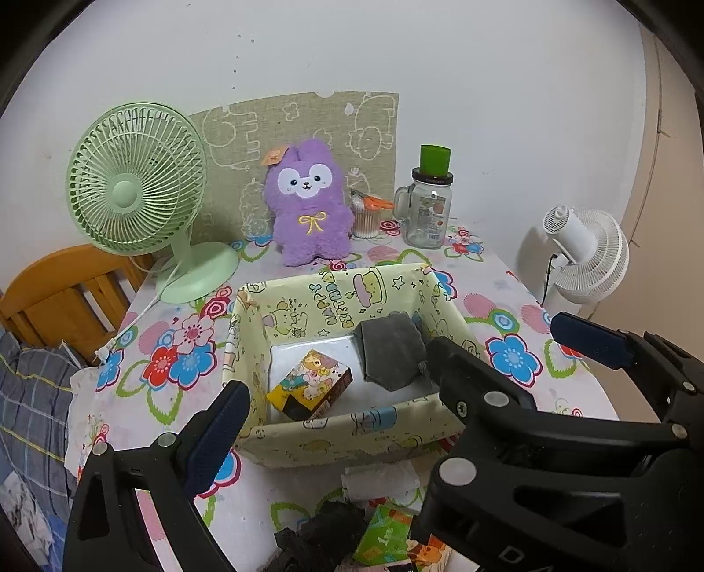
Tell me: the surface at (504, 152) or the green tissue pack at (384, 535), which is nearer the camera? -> I'd say the green tissue pack at (384, 535).
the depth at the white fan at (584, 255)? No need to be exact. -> Maybe 20 inches.
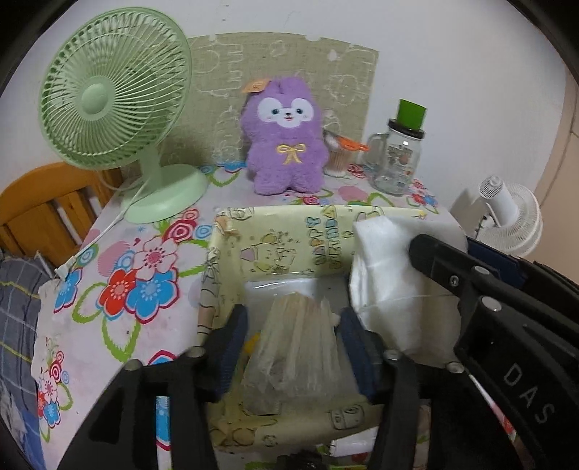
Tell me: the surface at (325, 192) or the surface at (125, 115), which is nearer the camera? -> I'd say the surface at (125, 115).
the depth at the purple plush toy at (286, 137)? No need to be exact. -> Maybe 12 inches.
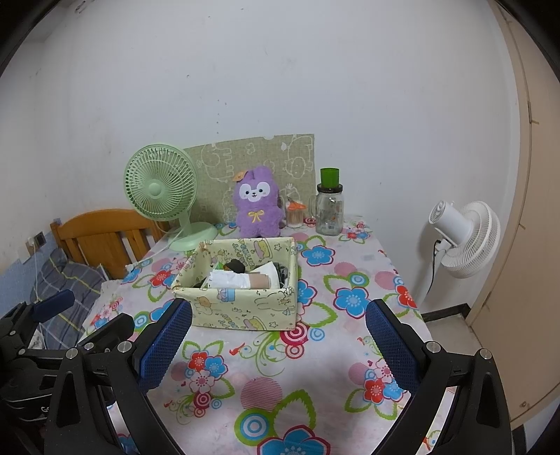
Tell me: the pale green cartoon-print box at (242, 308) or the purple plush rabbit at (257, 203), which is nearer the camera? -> I'd say the pale green cartoon-print box.
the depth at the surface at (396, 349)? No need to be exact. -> Maybe 3 inches.
